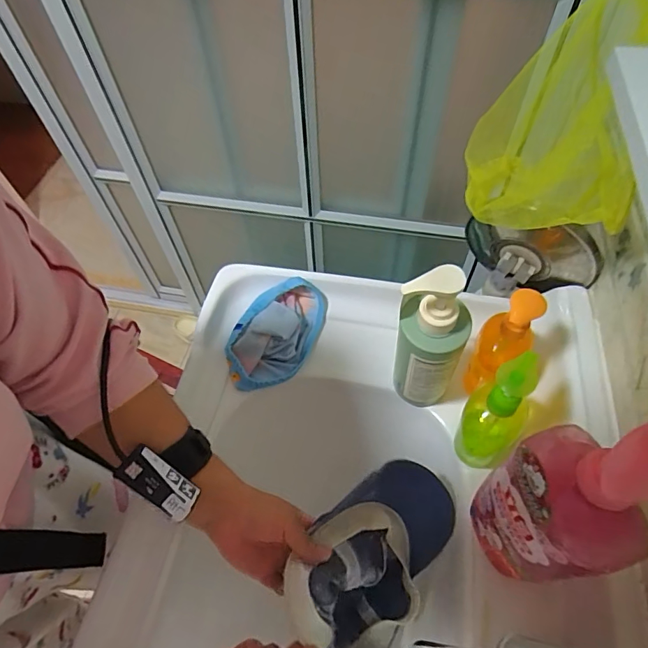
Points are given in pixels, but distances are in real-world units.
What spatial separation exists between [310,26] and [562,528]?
2.411ft

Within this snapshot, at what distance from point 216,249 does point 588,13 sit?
935 millimetres

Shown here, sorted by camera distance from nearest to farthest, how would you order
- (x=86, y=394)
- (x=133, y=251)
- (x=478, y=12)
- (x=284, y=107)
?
(x=86, y=394)
(x=478, y=12)
(x=284, y=107)
(x=133, y=251)

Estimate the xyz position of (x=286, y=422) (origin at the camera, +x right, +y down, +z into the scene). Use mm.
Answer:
(-51, 133, 599)

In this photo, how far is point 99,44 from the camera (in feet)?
2.55

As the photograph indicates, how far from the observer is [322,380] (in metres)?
0.58

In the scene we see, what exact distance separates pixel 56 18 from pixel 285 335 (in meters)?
0.69

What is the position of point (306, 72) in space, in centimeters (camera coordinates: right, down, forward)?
(-3.0, -42.7, 75.1)

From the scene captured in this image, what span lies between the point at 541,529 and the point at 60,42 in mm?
1023

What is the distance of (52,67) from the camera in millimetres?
871

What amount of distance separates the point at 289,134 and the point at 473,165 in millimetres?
487

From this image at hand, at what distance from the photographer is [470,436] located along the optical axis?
1.696ft

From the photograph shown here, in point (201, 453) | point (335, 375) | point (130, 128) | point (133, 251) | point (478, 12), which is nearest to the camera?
point (201, 453)

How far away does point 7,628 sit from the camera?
0.48m

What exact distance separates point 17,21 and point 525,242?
3.168ft

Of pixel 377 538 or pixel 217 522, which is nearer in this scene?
pixel 217 522

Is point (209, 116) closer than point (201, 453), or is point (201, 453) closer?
point (201, 453)

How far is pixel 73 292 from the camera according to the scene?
363 mm

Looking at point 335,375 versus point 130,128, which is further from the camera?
point 130,128

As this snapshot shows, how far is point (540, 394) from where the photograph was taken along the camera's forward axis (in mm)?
505

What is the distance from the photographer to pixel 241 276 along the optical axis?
61.2cm

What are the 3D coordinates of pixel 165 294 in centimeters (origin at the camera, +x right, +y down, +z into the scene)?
(-53.2, -10.0, 148.9)

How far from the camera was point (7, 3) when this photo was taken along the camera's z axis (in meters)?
0.79
